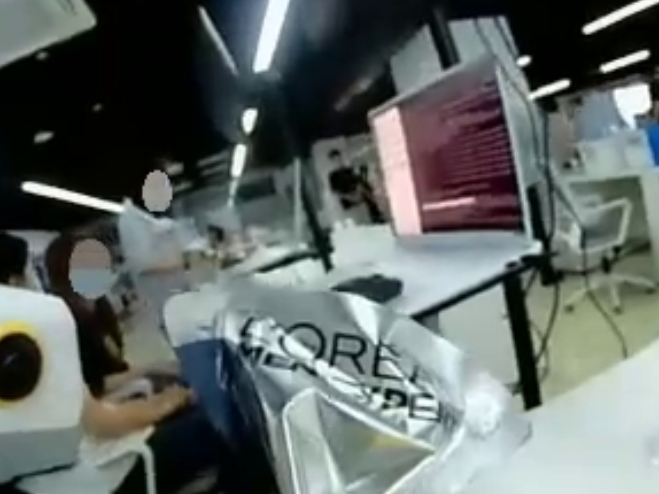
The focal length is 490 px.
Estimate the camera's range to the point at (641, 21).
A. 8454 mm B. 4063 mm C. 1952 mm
B.
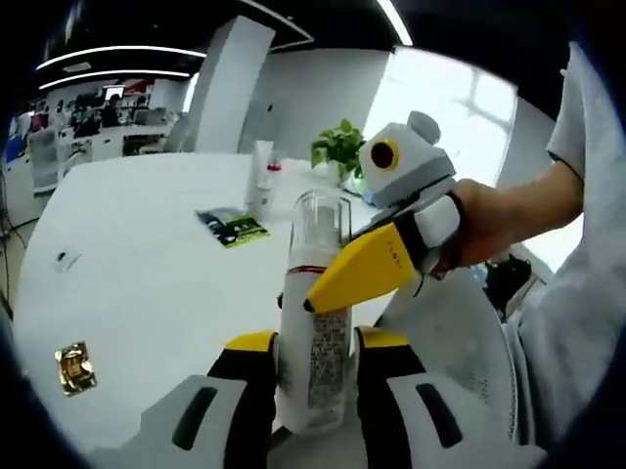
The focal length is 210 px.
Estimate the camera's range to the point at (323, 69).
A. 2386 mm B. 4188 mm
A.
